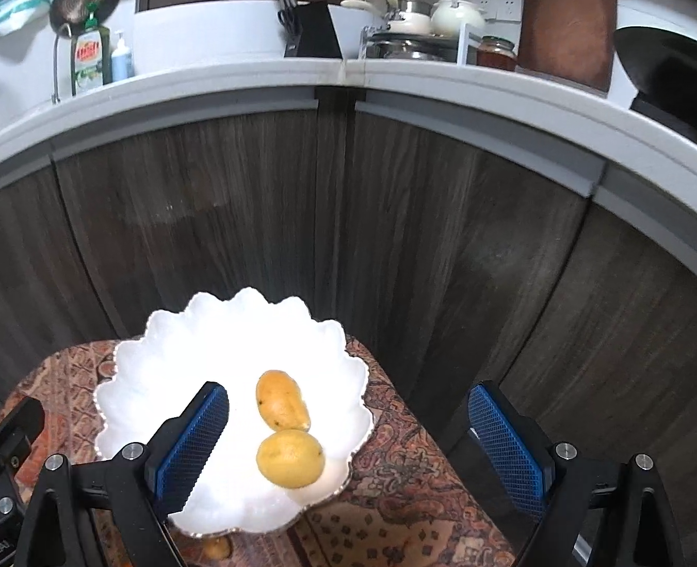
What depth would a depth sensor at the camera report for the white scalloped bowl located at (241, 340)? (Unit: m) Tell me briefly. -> About 0.366 metres from the camera.
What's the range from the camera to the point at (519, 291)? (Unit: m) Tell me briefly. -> Close to 0.271 metres.
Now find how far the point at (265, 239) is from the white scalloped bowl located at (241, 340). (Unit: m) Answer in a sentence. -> It's about 0.207 metres.
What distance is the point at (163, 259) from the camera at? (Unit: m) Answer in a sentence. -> It's roughly 0.436 metres from the lens.
